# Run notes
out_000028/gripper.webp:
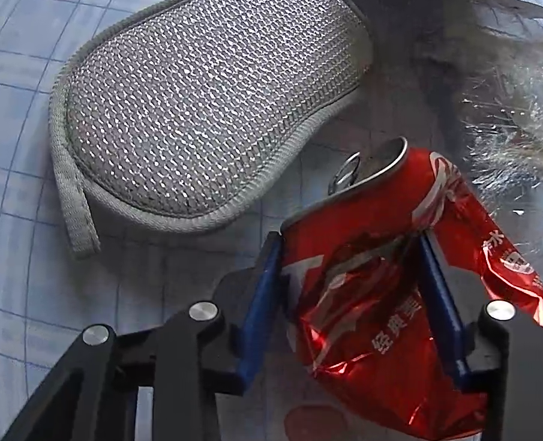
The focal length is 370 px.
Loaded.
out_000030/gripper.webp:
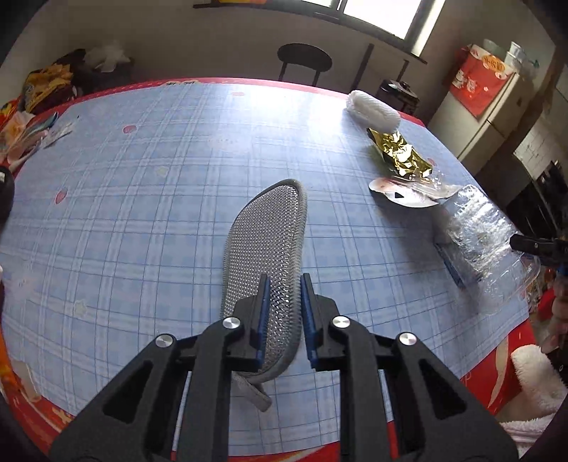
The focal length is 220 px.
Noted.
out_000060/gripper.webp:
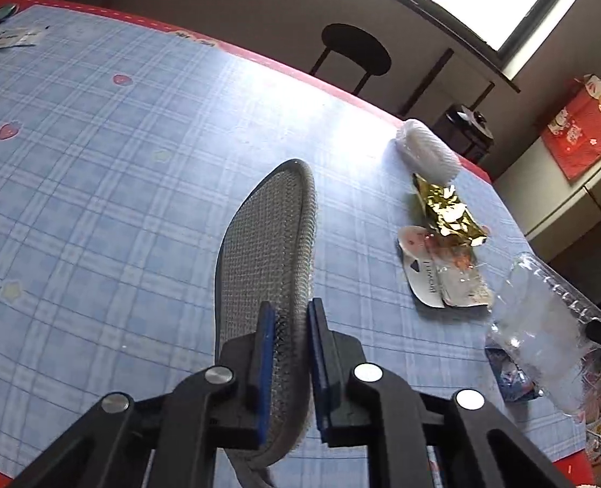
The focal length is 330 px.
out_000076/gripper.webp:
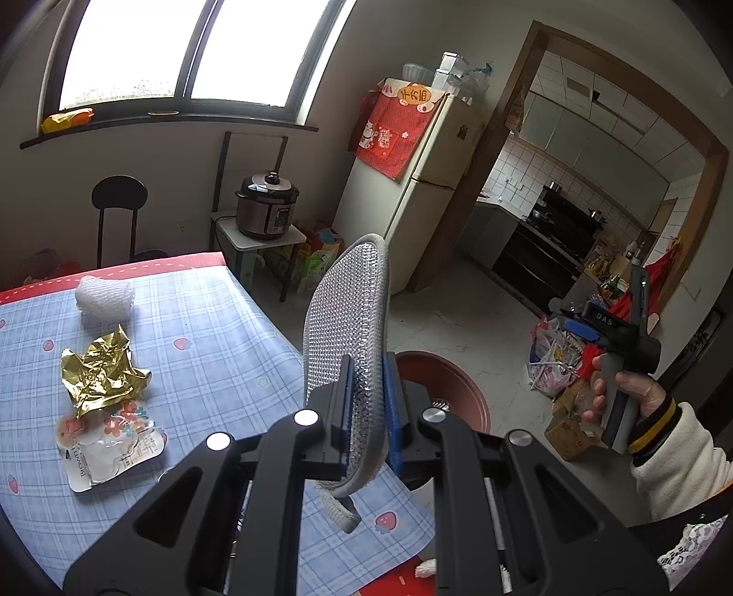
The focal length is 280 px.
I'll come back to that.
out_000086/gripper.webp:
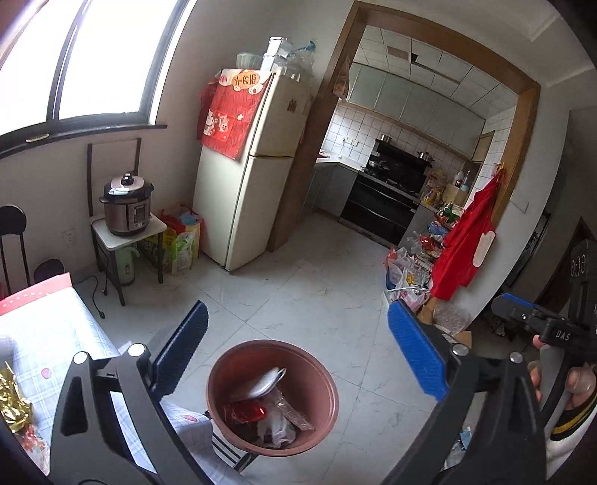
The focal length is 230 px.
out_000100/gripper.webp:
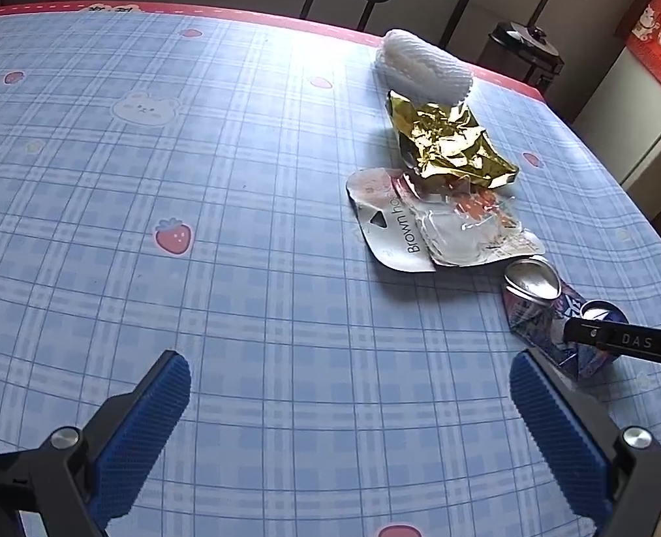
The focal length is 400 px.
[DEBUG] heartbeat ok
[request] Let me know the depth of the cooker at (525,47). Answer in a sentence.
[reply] From the viewpoint of this photo, the cooker at (525,47) is 1.003 meters away.
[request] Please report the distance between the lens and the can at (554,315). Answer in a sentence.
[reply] From the lens, the can at (554,315) is about 0.272 meters away.
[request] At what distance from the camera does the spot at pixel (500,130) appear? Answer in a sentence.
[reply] The distance between the camera and the spot at pixel (500,130) comes out to 0.450 meters.
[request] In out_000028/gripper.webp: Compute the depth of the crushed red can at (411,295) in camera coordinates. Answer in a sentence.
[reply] The depth at the crushed red can at (411,295) is 0.100 meters.
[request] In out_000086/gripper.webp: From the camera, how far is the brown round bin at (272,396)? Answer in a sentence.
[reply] The z-distance from the camera to the brown round bin at (272,396) is 0.395 meters.
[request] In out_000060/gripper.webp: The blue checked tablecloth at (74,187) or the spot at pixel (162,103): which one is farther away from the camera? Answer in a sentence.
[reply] Of the blue checked tablecloth at (74,187) and the spot at pixel (162,103), the one with the larger depth is the spot at pixel (162,103).
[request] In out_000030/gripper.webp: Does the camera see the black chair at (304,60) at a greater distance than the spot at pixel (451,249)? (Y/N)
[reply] Y.
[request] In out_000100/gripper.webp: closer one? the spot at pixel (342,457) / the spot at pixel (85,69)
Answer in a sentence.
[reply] Between the spot at pixel (342,457) and the spot at pixel (85,69), the one more in the foreground is the spot at pixel (342,457).
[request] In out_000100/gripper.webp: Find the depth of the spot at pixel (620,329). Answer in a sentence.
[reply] The spot at pixel (620,329) lies at roughly 0.204 meters from the camera.
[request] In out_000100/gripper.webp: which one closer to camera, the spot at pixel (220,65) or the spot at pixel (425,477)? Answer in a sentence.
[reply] Checking the spot at pixel (220,65) against the spot at pixel (425,477), the one with less depth is the spot at pixel (425,477).
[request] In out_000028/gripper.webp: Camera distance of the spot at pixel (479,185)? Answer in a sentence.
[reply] Looking through the camera, the spot at pixel (479,185) is about 0.138 meters away.
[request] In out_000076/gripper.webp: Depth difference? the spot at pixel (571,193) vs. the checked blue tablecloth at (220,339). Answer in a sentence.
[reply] The extra depth of the spot at pixel (571,193) over the checked blue tablecloth at (220,339) is 2.214 meters.
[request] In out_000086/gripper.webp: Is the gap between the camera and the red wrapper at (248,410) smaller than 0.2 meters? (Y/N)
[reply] N.
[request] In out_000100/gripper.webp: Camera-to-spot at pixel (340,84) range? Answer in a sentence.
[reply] The estimated depth of the spot at pixel (340,84) from the camera is 0.411 meters.
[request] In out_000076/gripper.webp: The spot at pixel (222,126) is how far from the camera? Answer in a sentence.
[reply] In camera coordinates, the spot at pixel (222,126) has a depth of 1.012 meters.
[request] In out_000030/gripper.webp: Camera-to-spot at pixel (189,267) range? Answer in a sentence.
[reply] In camera coordinates, the spot at pixel (189,267) has a depth of 0.188 meters.
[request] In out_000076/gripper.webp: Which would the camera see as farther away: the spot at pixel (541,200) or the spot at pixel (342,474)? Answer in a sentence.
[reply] Of the spot at pixel (541,200) and the spot at pixel (342,474), the one farther from the camera is the spot at pixel (541,200).
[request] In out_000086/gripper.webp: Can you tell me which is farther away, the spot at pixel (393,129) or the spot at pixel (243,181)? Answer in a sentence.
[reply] Comparing how far the spot at pixel (393,129) and the spot at pixel (243,181) are from the camera, the farther is the spot at pixel (393,129).
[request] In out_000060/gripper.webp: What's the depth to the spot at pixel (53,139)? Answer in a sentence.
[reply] From where the picture was taken, the spot at pixel (53,139) is about 0.243 meters away.
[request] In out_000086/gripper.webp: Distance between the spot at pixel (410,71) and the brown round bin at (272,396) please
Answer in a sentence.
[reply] A straight line from the spot at pixel (410,71) to the brown round bin at (272,396) would be 3.246 meters long.
